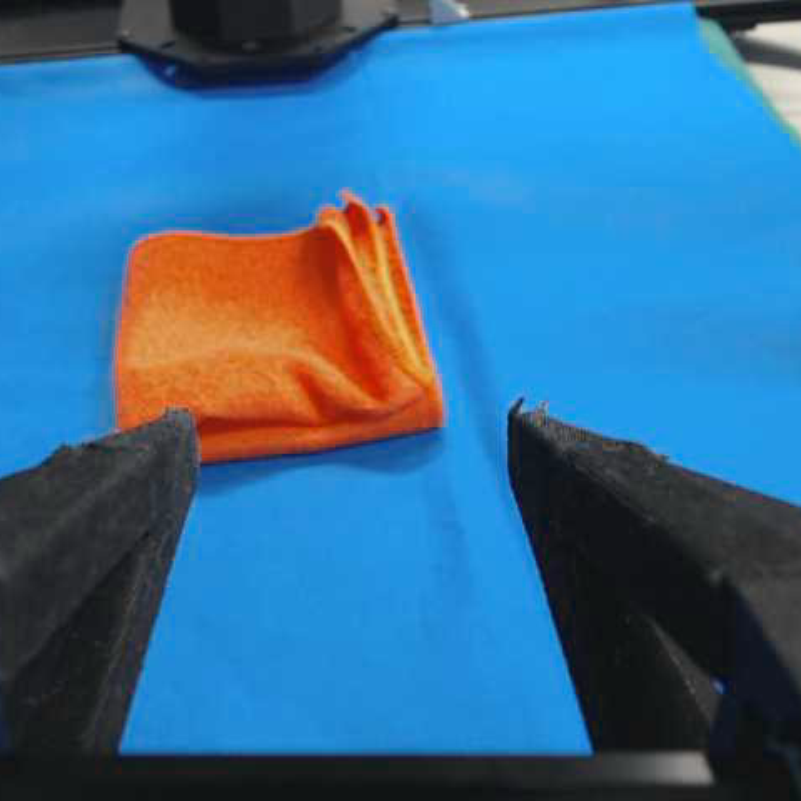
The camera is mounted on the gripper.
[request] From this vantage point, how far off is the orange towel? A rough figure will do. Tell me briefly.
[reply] I'd say 0.49 m.
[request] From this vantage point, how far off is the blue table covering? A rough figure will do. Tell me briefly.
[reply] I'd say 0.55 m.
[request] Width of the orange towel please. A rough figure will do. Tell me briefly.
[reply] Best guess: 0.14 m.
